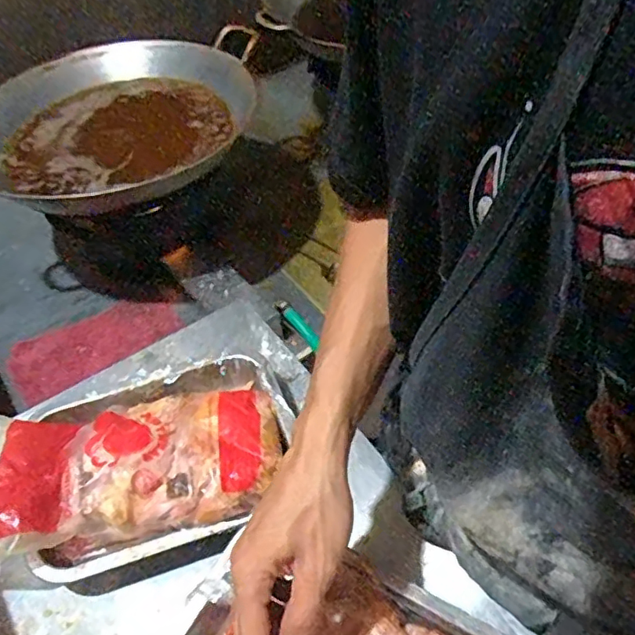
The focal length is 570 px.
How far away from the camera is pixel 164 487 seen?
47.8cm

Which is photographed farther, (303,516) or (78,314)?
(78,314)

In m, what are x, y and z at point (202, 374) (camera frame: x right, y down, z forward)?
(-0.121, 0.061, 0.590)

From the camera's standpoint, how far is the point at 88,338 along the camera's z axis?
0.951 m

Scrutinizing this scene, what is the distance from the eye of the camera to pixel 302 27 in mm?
1119

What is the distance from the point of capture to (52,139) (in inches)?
39.19

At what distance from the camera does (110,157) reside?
98.4cm

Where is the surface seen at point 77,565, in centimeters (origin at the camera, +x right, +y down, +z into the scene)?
(-20.5, 21.1, 45.5)

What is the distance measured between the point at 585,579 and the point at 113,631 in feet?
1.268

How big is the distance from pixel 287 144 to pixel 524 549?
91.5 cm

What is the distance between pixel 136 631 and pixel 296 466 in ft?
0.864

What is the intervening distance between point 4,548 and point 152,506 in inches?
4.72

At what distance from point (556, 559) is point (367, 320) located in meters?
0.193

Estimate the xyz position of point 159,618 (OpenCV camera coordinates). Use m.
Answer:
(-0.141, 0.270, 0.474)

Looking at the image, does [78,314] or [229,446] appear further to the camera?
[78,314]

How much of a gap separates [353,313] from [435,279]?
6.0cm

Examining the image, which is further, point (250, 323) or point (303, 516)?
point (250, 323)

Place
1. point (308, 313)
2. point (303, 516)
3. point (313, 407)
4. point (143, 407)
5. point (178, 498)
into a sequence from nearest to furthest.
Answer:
1. point (303, 516)
2. point (313, 407)
3. point (178, 498)
4. point (143, 407)
5. point (308, 313)

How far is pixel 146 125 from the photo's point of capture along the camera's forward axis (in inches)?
42.26

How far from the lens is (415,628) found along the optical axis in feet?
1.382

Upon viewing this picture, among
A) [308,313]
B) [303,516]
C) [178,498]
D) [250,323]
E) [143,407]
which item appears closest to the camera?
[303,516]

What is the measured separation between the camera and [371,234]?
1.346ft

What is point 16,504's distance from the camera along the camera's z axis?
0.453 m
